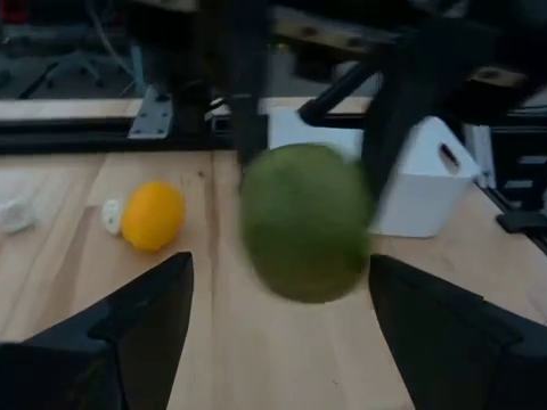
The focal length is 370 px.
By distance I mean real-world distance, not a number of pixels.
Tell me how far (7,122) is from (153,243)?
0.359 metres

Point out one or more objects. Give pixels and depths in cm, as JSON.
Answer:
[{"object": "fruit", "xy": [308, 222], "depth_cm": 9.7}]

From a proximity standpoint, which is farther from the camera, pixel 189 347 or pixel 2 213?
pixel 2 213

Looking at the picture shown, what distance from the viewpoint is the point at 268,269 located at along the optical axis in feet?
0.339

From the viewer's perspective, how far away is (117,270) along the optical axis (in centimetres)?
32.7

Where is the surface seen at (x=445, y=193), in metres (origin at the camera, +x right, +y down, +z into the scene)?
(0.154, -0.011, 0.341)

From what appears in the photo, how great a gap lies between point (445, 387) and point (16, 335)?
12.19 inches

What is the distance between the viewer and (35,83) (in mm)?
2574

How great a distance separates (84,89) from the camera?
2543 millimetres

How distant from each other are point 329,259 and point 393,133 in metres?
0.058

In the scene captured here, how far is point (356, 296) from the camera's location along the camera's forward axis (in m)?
0.324

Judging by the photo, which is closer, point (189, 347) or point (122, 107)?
point (189, 347)

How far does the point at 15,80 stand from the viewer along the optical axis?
8.494ft

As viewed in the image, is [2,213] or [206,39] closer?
[206,39]

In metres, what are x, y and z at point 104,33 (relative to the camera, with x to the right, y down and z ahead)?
(-1.262, -1.278, 2.678)

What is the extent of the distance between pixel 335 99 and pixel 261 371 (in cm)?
35.9

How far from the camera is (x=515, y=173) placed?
600 millimetres

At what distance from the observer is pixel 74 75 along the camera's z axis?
272.6cm
